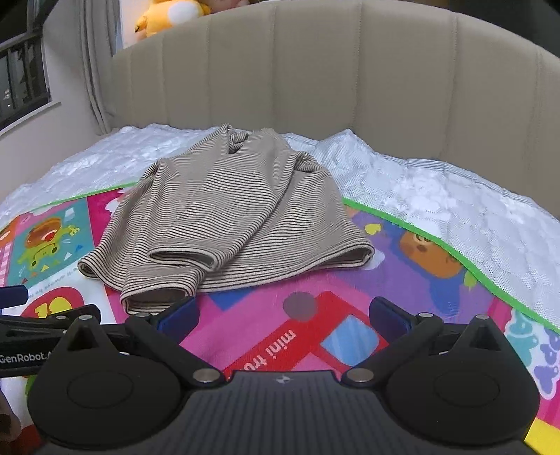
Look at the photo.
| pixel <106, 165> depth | 50.2 cm |
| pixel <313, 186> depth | 35.7 cm |
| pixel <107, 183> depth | 42.6 cm |
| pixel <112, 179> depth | 43.6 cm |
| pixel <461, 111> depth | 34.2 cm |
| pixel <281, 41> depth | 42.3 cm |
